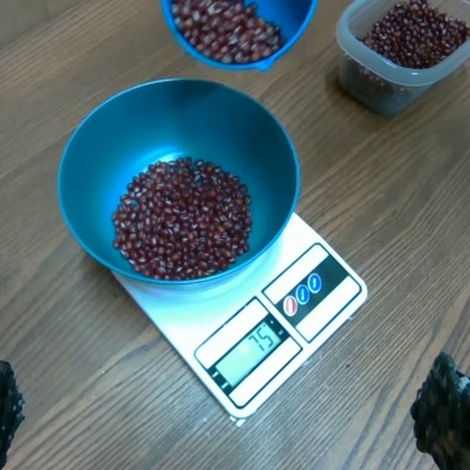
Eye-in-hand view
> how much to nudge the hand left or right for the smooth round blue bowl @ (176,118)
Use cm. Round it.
left 4
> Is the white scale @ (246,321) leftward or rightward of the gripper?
right
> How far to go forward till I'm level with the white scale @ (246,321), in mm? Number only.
199
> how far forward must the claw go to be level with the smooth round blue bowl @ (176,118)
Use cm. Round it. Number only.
29
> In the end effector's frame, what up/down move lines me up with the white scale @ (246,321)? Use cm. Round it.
down 13
